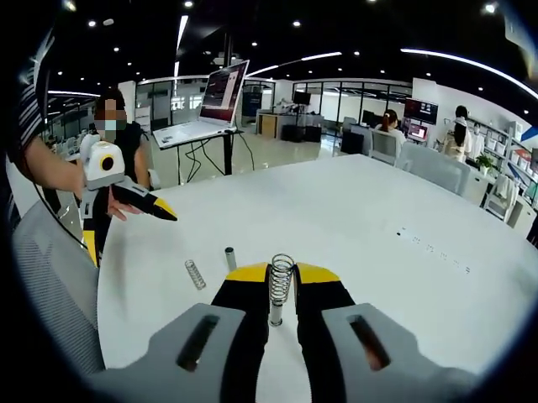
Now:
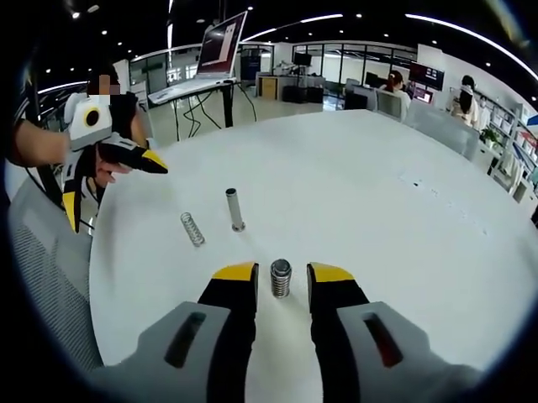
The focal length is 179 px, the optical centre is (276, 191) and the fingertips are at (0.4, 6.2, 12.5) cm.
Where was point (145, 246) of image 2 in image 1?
[153, 283]
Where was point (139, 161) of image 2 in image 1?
[151, 208]
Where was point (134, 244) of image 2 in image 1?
[143, 279]
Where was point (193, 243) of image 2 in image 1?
[196, 286]
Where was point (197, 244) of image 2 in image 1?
[200, 287]
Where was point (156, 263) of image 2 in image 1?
[164, 298]
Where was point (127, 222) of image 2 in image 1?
[135, 259]
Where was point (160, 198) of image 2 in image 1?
[166, 241]
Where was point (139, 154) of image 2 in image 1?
[151, 202]
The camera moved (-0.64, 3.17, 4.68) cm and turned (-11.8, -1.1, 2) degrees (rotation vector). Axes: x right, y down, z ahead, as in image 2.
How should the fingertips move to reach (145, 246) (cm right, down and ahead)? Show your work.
Match in image 1: (153, 283)
Lens distortion: too large to triangulate
Depth ~ 18.3 cm
Right of the camera ~ -17.7 cm
Down from the camera ~ 7.4 cm
From the fingertips = (right, down, depth) - fingertips = (-17.7, 7.4, 18.3) - (0.4, 6.2, 12.5) = (-18.1, 1.2, 5.8) cm
Between the fingers? no
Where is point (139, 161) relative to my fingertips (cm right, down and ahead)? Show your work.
Match in image 1: (151, 208)
Lens distortion: too large to triangulate
Depth ~ 19.0 cm
Right of the camera ~ -18.8 cm
Down from the camera ~ -4.2 cm
From the fingertips = (right, down, depth) - fingertips = (-18.8, -4.2, 19.0) - (0.4, 6.2, 12.5) = (-19.2, -10.4, 6.5) cm
Between the fingers? no
